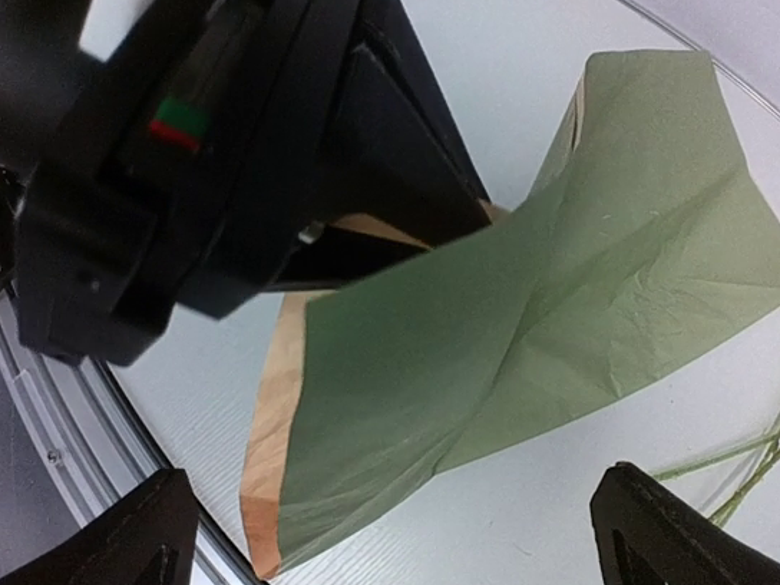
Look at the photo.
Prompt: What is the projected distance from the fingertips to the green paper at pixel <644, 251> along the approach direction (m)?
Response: 0.285 metres more.

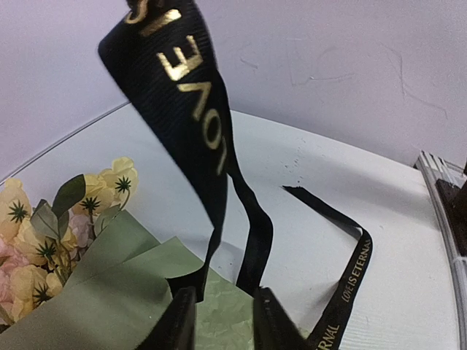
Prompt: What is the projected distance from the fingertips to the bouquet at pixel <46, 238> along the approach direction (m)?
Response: 0.070 metres more.

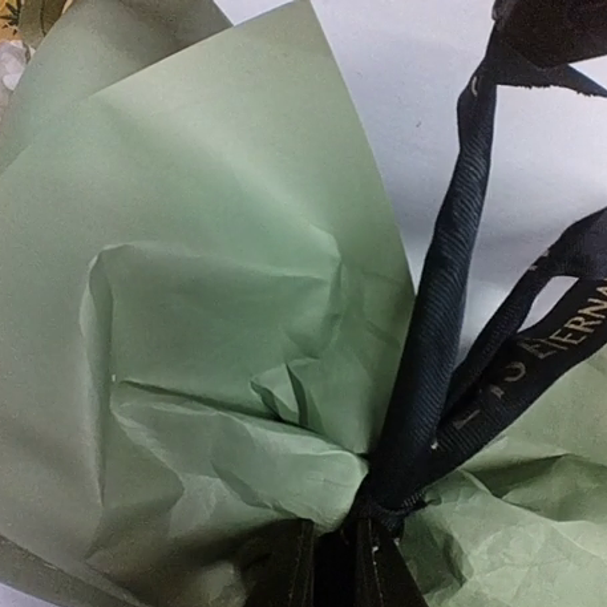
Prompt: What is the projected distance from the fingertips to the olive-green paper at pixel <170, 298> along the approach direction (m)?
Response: 0.013 metres more.

